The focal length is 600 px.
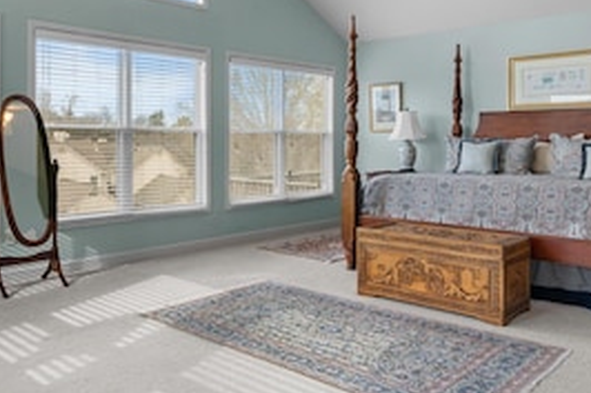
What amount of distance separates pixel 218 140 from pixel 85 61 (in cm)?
173

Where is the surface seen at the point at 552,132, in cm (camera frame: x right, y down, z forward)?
(252, -68, 641)

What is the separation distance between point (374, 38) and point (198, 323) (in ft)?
16.7

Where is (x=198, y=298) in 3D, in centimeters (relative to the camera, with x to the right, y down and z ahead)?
(-72, 72, 431)

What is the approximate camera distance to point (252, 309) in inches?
159

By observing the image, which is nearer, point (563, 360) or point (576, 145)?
point (563, 360)

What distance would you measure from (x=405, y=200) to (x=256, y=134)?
2236 millimetres

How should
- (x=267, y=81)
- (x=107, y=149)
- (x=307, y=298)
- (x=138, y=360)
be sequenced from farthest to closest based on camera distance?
(x=267, y=81), (x=107, y=149), (x=307, y=298), (x=138, y=360)

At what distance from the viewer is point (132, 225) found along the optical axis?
5484 millimetres

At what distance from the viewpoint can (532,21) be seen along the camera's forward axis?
652 centimetres

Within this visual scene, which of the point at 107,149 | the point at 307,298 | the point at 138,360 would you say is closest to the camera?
the point at 138,360

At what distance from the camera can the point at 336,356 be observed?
3290 mm

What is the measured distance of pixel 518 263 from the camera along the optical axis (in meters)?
4.15

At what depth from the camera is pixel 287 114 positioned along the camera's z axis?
23.7 ft

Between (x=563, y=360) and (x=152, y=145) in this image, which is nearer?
(x=563, y=360)

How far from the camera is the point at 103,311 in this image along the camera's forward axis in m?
3.94

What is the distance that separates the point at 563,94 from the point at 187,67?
3813mm

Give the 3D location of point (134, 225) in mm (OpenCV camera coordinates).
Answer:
(-1541, 260, 5502)

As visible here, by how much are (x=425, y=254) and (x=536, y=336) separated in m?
0.80

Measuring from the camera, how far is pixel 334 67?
772 cm

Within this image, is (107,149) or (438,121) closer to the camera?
(107,149)

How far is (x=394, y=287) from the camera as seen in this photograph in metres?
4.37

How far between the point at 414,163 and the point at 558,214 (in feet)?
9.41
